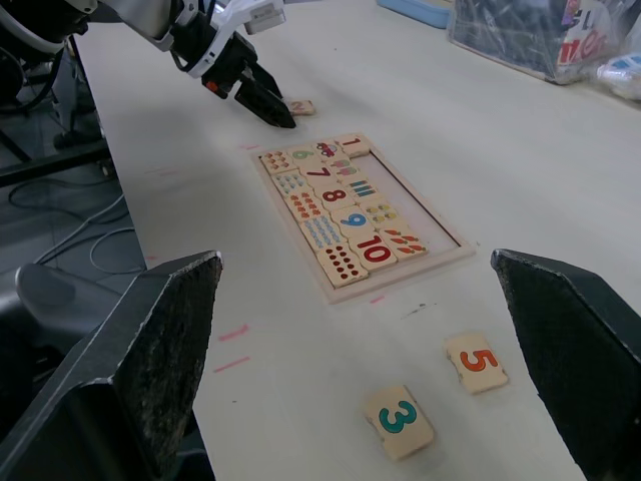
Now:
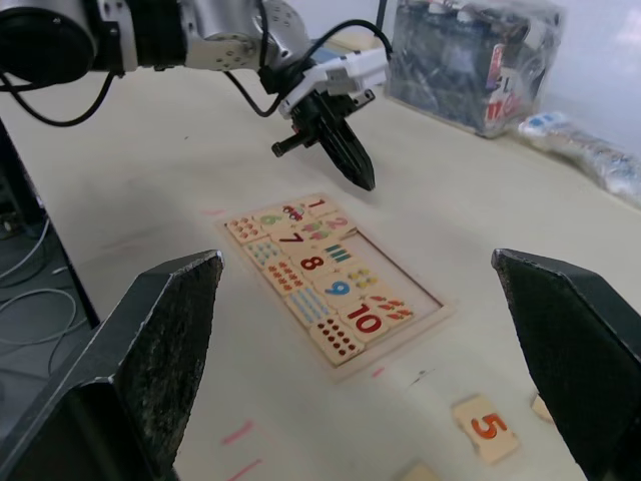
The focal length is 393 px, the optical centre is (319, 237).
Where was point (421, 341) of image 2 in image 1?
[428, 275]
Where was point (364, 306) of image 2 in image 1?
[376, 237]
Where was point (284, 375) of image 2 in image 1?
[286, 290]
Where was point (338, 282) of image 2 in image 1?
[355, 214]
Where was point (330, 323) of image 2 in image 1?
[338, 249]
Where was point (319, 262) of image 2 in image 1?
[342, 195]
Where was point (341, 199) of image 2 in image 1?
[377, 140]
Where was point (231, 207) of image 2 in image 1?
[267, 143]
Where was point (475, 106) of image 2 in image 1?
[546, 47]
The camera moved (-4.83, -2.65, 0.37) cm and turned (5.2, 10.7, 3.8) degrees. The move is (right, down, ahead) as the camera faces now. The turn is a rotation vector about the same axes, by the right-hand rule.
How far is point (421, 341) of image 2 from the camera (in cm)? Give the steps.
Same point in image 1: (428, 275)
Lens distortion: small
Corrected for the turn = (428, 275) rotated by (-5.2, -10.7, -3.8) degrees = (356, 305)
Parallax in x = 356 - 421 = -65 px
Pixels from centre = 356 - 319 = 37 px
Depth = (focal length · move right - pixels from centre · move ahead) / parallax = (393 · (-4.83) - 37 · 0.37) / (-65) = (-1898.19 - 13.69) / (-65) = -1911.88 / (-65) = 29.4 cm
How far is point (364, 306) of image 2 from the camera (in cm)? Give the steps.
Same point in image 1: (376, 237)
Lens distortion: small
Corrected for the turn = (376, 237) rotated by (-5.2, -10.7, -3.8) degrees = (303, 271)
Parallax in x = 303 - 364 = -61 px
Pixels from centre = 303 - 319 = -16 px
Depth = (focal length · move right - pixels from centre · move ahead) / parallax = (393 · (-4.83) - (-16) · 0.37) / (-61) = (-1898.19 - (-5.92)) / (-61) = -1892.27 / (-61) = 31.0 cm
